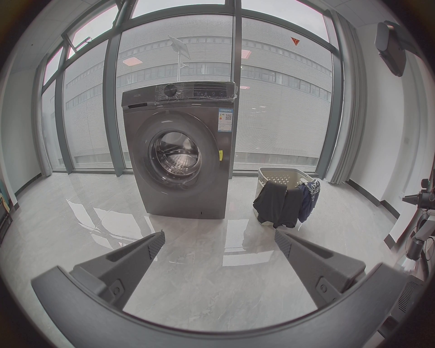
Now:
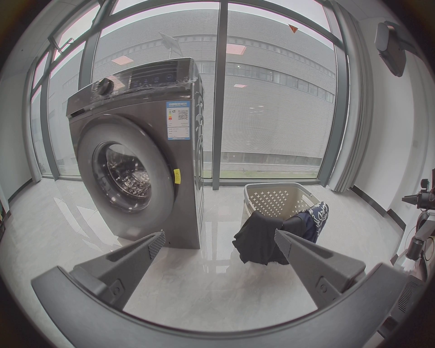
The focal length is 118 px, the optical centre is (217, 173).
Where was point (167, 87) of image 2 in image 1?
[220, 99]
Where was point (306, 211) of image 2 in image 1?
[303, 183]
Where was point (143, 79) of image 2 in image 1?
[204, 92]
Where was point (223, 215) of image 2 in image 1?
[238, 196]
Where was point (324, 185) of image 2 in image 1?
[322, 178]
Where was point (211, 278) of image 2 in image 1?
[235, 239]
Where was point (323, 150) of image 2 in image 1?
[320, 147]
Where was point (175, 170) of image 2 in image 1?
[220, 151]
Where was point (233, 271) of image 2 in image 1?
[251, 233]
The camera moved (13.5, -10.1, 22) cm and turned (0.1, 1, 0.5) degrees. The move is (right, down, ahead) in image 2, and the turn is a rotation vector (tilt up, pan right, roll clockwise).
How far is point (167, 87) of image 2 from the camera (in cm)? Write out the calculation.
In image 1: (220, 99)
Lens distortion: too large to triangulate
Depth ≈ 25.4 cm
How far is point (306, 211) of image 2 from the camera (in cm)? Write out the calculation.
In image 1: (303, 183)
Lens distortion: too large to triangulate
Depth ≈ 41.7 cm
